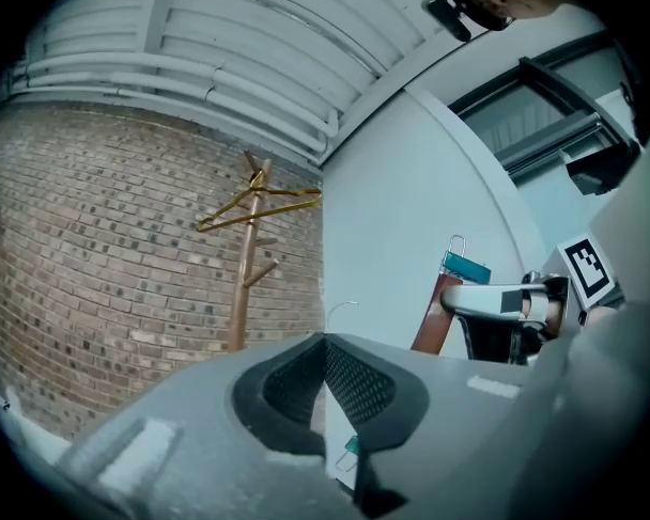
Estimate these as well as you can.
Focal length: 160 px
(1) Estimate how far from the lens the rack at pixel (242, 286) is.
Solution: 316 mm
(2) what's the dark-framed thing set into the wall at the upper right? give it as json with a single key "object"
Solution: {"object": "window"}
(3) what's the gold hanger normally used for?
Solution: hanging up clothes
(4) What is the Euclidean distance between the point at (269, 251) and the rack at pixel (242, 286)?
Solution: 650 mm
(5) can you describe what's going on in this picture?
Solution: a fisheye view looks past a gripper with dark textured fingers toward the corner of a room with a brick wall and a pale plain wall. a gold hanger is hooked on a wooden stand with pegs, and white pipes run along under the ceiling. on the right there's a dark-framed window, and below it another device with a black and white square marker on it.
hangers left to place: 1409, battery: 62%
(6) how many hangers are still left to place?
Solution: there are 1409 hangers left to place.
